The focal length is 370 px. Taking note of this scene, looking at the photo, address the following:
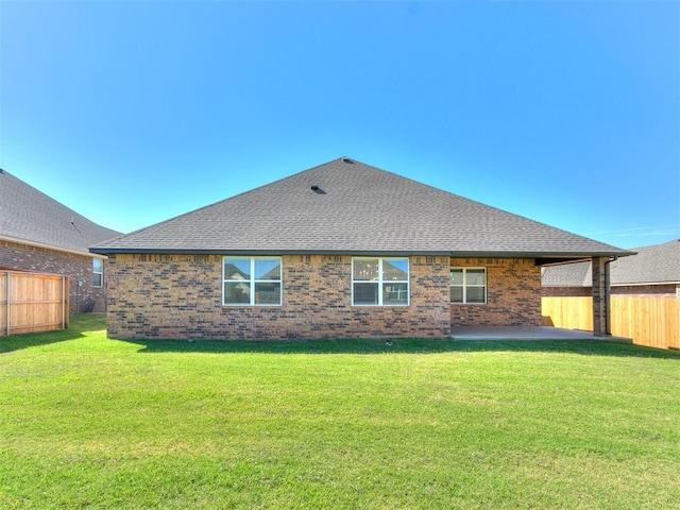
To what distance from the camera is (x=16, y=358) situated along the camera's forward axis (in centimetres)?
803

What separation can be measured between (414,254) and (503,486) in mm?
8010

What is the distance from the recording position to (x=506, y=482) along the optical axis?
322cm

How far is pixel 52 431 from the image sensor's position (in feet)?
13.7

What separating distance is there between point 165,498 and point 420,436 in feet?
8.54

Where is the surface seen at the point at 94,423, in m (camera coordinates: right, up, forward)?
(-2.97, -2.03, 4.42)

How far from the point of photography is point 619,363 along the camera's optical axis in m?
8.16

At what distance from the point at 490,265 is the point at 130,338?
42.4 feet

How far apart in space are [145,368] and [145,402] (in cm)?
233

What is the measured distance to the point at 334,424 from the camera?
4.44 m

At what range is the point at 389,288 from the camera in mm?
11203

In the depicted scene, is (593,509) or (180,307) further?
(180,307)

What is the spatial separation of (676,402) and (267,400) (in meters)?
6.15

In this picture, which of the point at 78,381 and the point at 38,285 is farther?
the point at 38,285

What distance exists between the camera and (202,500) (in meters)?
2.92

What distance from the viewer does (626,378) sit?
22.5ft

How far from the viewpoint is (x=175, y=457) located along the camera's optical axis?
3.61 m

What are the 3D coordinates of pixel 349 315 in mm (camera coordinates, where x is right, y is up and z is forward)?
(273, -1815, 11062)

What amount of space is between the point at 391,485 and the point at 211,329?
350 inches

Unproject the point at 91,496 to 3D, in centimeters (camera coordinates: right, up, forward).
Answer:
(-201, -195, 296)

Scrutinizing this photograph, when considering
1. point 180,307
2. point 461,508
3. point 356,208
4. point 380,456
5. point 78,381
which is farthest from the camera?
point 356,208

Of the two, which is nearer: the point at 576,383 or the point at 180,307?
the point at 576,383

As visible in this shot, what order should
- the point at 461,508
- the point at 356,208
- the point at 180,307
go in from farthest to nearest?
the point at 356,208 > the point at 180,307 > the point at 461,508
